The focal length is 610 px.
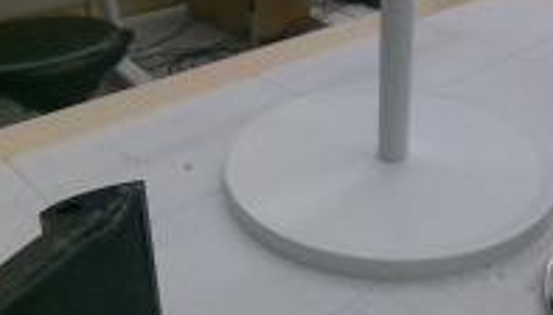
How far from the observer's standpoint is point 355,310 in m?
0.282

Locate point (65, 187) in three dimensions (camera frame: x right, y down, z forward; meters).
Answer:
(-0.126, 0.019, 0.402)

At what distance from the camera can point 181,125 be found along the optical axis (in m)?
0.462

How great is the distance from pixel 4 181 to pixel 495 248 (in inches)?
11.88

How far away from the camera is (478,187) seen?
1.122ft

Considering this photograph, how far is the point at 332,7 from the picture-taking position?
261.4 cm

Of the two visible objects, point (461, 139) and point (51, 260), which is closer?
point (51, 260)

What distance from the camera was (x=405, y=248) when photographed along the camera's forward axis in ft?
0.982

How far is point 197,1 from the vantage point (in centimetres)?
266.2

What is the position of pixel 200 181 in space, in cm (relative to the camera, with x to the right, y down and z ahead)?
(-4.5, 1.5, 39.2)

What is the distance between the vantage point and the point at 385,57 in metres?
0.343

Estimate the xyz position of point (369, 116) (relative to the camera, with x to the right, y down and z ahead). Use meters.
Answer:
(0.066, -0.029, 0.428)

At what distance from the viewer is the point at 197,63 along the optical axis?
2.277 m

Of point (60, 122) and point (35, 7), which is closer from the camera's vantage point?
point (60, 122)

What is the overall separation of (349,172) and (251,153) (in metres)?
0.066

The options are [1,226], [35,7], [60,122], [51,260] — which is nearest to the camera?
[51,260]

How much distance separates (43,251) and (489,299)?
0.249 metres

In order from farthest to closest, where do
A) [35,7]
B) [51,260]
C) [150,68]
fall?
[150,68] > [35,7] > [51,260]

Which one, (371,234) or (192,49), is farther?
(192,49)

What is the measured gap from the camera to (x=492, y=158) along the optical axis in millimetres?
367

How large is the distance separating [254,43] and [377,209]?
1888mm

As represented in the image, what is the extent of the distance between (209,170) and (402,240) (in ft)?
0.488

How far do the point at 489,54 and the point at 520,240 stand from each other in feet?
0.925
